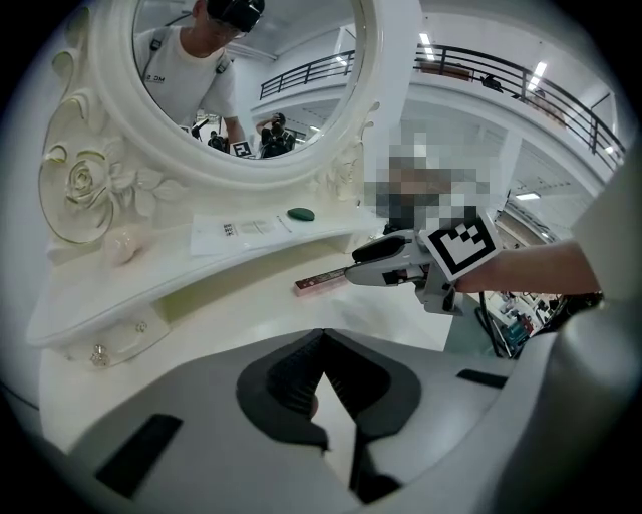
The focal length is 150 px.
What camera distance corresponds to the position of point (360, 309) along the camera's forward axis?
25.7 centimetres

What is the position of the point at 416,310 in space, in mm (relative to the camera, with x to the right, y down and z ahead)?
(202, 117, 281)

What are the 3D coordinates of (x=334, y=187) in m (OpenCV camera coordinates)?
(0.035, -0.187, 0.389)

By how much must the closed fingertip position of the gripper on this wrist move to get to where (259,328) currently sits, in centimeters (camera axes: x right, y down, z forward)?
(-9.3, 4.7, 7.8)

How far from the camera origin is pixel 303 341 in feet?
0.275

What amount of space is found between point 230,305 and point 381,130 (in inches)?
24.78

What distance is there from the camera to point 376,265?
7.65 inches

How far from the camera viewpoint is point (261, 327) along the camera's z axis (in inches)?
7.46

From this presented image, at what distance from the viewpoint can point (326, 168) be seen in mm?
332

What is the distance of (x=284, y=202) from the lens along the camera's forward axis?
0.300 m

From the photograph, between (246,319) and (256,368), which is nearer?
(256,368)

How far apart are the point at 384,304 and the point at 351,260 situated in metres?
0.143

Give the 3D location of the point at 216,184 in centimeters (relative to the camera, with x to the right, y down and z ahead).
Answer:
(-15.5, -10.6, 18.5)

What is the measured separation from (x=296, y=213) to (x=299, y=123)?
5280 mm

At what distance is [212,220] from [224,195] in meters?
0.045

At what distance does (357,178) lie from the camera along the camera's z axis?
43.3cm

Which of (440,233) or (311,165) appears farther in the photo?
(311,165)

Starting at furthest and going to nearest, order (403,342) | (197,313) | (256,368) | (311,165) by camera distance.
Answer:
1. (311,165)
2. (403,342)
3. (197,313)
4. (256,368)

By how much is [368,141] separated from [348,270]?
1.348ft

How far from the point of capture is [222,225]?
199mm

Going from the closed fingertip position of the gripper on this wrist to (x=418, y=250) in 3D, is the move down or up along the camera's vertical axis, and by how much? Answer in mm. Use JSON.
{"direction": "up", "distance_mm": 60}

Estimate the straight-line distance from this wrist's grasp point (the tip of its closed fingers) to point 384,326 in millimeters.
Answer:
174

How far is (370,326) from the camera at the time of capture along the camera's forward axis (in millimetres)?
230

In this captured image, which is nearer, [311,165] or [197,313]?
[197,313]

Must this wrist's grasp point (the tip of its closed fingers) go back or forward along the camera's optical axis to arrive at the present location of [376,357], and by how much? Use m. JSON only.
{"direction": "back", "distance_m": 0.045}

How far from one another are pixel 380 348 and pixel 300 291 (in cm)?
18.2

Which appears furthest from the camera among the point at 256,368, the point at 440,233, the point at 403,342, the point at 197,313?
the point at 403,342
